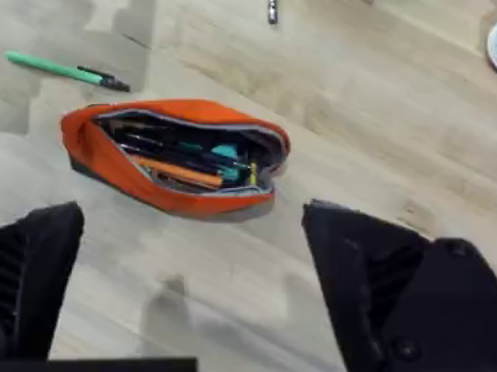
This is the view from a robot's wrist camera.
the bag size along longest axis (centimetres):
21.7
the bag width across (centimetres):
11.0
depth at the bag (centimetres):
50.4
